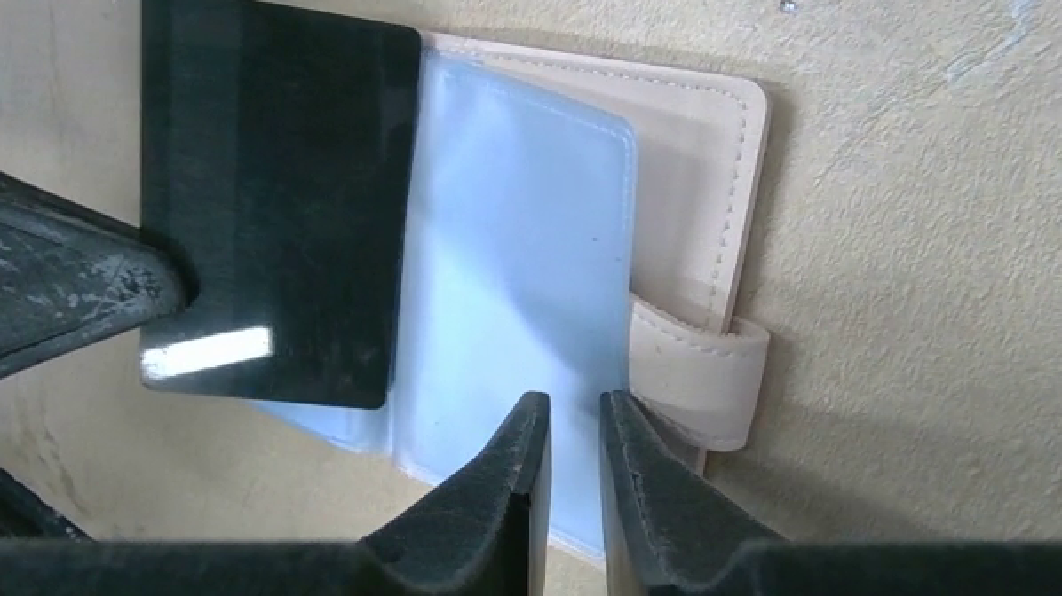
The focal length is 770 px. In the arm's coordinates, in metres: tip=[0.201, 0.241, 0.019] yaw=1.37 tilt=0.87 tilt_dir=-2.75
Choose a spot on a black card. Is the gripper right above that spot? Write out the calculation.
Black card: at (277, 84)
Going straight down, the gripper lands at: (589, 400)
Error right in the image ≈ -0.063 m
Error up in the image ≈ 0.063 m
Image right, in the arm's axes = (cos(yaw), sin(yaw)) = (cos(1.37), sin(1.37)) = (0.199, 0.980)
Image up, in the arm's axes = (-sin(yaw), cos(yaw)) = (-0.980, 0.199)
Move = error right × image right + error up × image up = -0.063 × (0.199, 0.980) + 0.063 × (-0.980, 0.199) = (-0.074, -0.049) m
Target = tip + move = (0.201, 0.241) + (-0.074, -0.049) = (0.127, 0.192) m
Distance to move = √((-0.074)² + (-0.049)²) = 0.089 m
Lined up (within 0.02 m)? 0.089 ≥ 0.02, so no
